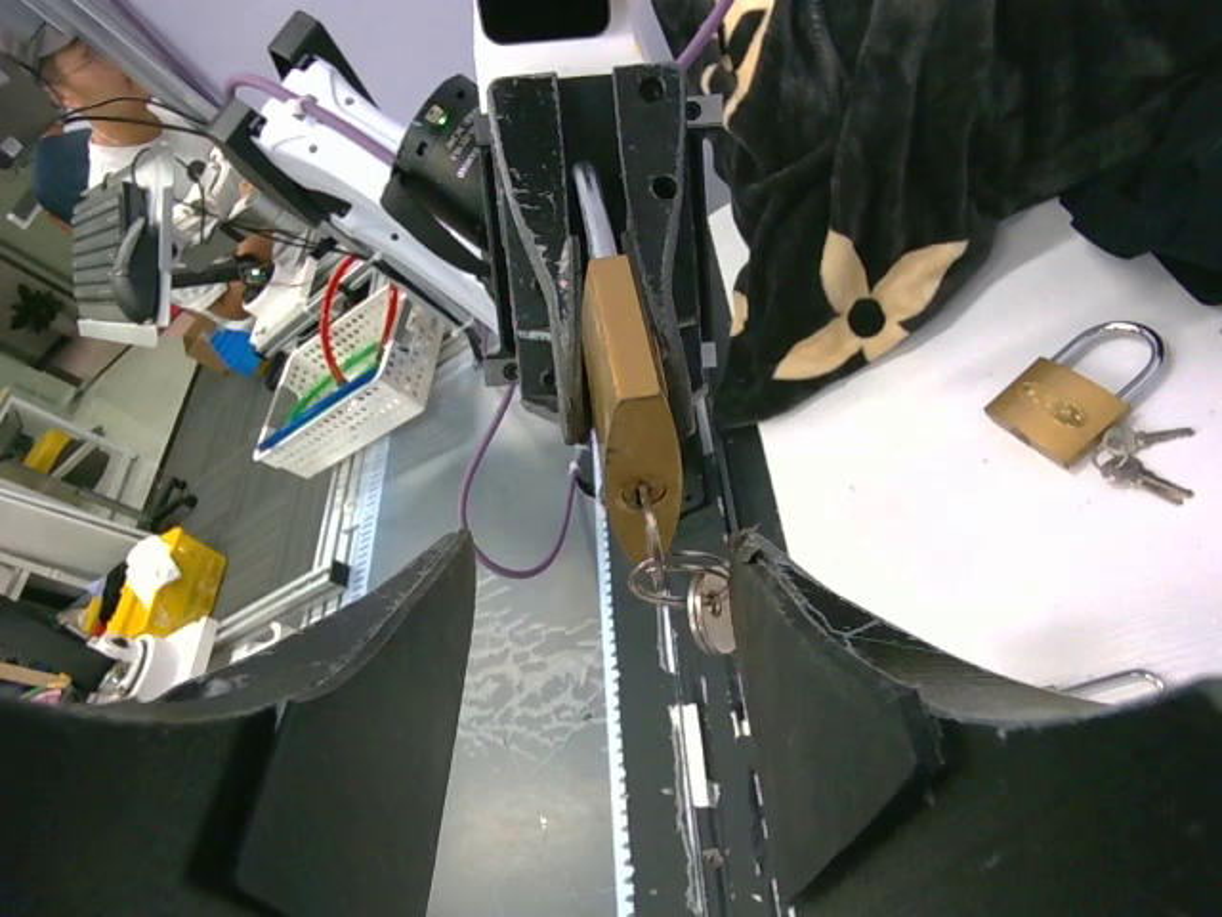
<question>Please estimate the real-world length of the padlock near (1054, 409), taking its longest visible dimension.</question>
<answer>about 103 mm</answer>
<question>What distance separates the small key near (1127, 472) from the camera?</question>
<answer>about 432 mm</answer>
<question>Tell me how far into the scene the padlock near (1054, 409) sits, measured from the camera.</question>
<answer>about 464 mm</answer>
